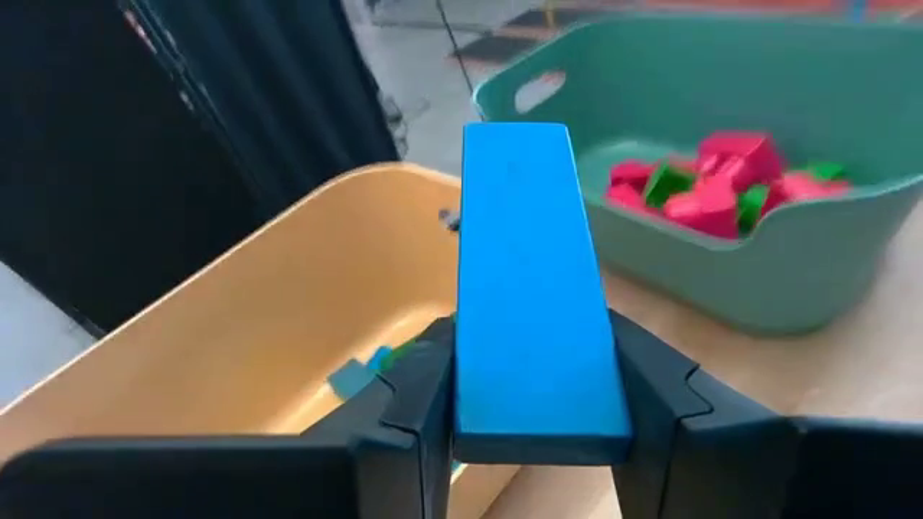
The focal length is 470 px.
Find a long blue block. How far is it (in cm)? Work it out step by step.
Pixel: (534, 290)
Edges: (457, 294), (602, 294)
Size in pixels = 602 - 457 = 145 px
Real size ≈ 2.8 cm
Depth = focal length · real size / size in pixels = 470 · 2.8 / 145 = 9.1 cm
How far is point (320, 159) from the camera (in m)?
1.422
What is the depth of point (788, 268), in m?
0.229
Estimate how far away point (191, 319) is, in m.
0.265
